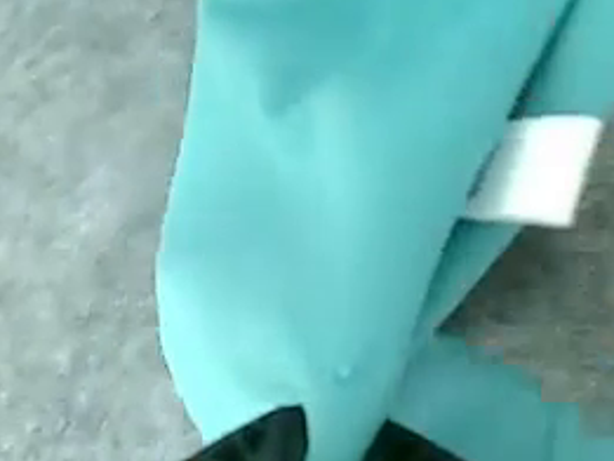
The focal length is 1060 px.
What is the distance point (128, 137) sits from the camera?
0.815ft

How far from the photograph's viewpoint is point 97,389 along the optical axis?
0.26m

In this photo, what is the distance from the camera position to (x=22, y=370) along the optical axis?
0.856ft

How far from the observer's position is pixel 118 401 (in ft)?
0.84

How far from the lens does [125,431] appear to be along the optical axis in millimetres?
257

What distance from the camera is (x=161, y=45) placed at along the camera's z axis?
24.4 centimetres

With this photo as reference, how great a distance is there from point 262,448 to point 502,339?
12.3 cm

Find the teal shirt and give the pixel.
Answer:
(391, 88)

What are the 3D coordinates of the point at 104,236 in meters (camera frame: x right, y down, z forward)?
(-0.047, 0.001, 0.253)

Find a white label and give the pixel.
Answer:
[537,170]

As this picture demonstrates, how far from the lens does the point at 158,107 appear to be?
24.6 centimetres

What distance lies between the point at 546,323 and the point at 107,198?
10.5 cm

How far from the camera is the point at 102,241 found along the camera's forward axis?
253 millimetres

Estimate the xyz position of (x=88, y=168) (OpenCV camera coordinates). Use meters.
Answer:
(-0.050, -0.014, 0.251)
